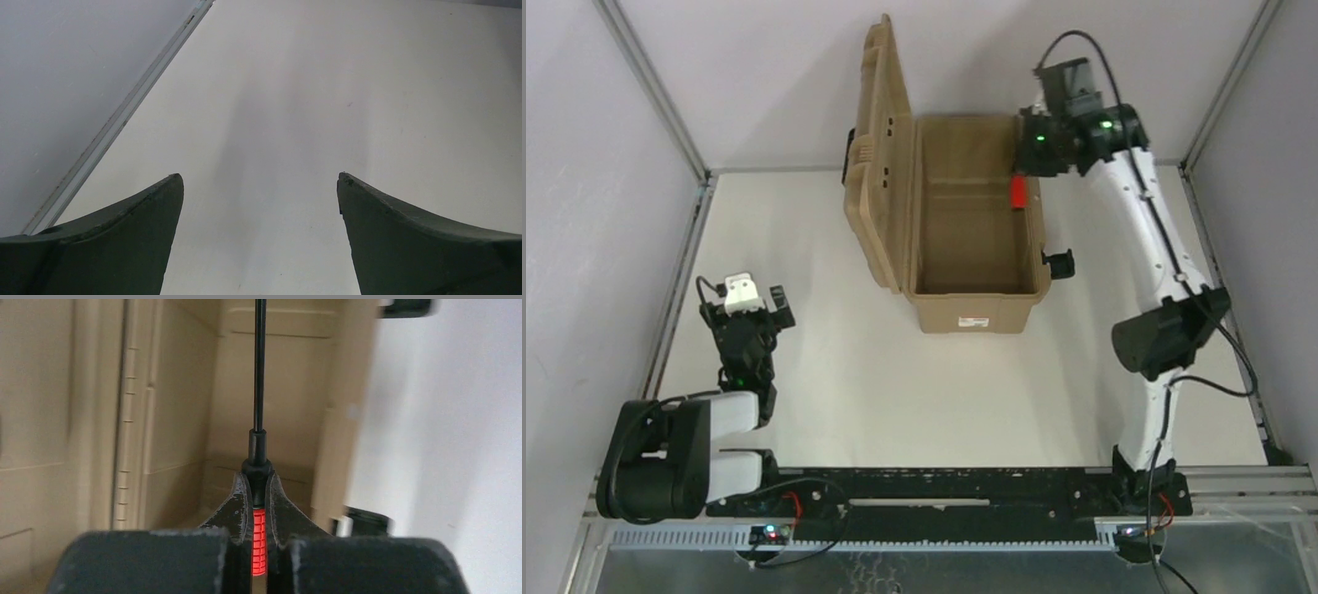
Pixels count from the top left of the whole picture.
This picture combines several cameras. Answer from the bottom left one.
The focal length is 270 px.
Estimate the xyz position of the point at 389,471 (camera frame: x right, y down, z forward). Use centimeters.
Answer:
(19.2, 3.9, 40.3)

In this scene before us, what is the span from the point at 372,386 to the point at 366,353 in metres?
0.167

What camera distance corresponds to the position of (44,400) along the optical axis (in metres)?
0.237

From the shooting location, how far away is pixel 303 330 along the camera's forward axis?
1.361 feet

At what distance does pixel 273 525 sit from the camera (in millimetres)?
77

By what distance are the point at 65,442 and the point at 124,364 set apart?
100mm

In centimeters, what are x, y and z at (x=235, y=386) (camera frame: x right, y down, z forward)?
(-4.7, -10.1, 44.8)

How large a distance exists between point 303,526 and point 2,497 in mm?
274

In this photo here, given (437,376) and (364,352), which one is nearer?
(364,352)

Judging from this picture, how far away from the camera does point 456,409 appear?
37.3 centimetres

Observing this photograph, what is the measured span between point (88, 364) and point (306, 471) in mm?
324

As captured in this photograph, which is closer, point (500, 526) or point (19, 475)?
point (19, 475)

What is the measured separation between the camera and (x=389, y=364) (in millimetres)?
389

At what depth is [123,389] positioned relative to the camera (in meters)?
0.291

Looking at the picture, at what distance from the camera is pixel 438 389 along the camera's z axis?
37.7cm

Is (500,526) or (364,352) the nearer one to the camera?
(364,352)

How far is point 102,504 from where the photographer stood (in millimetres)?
302
